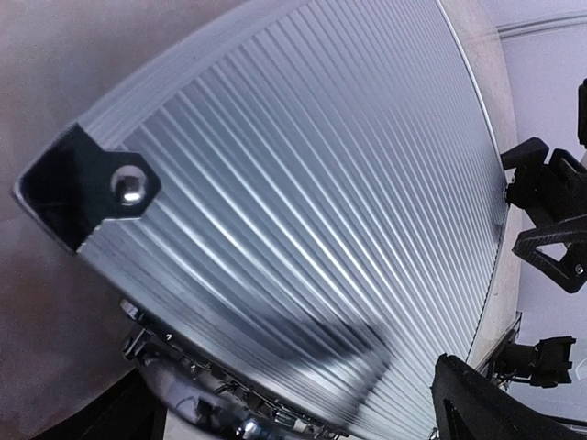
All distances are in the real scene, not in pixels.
The estimated distance from point (359,89) to point (568,255) is 0.21 meters.
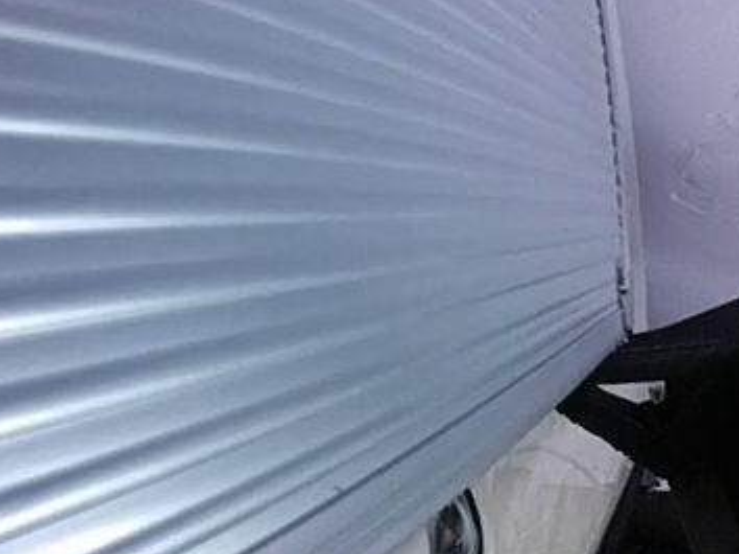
The estimated distance from point (656,126) to point (631,509) is 0.36 meters.
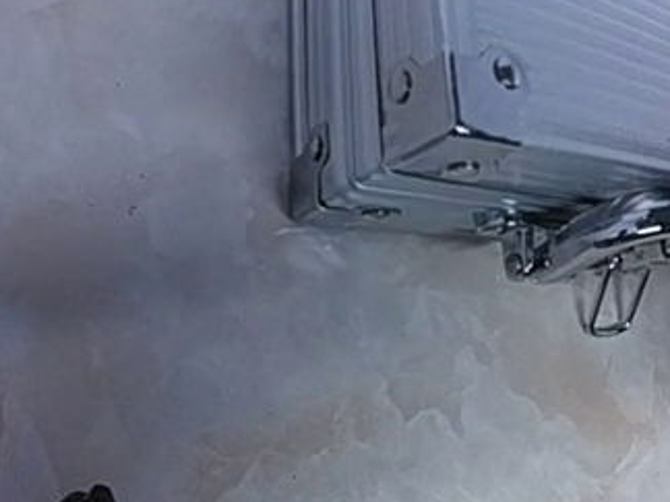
The estimated distance from point (247,158) to point (464,447) is 0.09 meters.
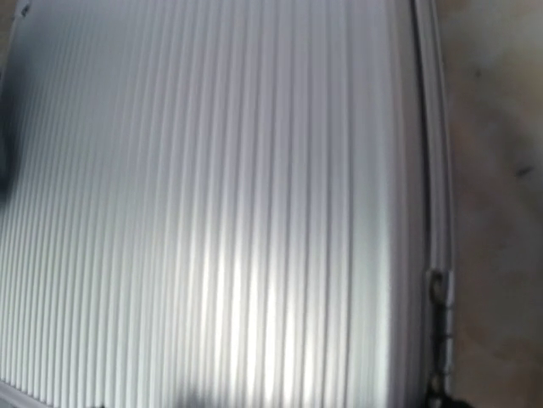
The estimated distance from point (237,200) to point (478,63) is 0.10 meters.
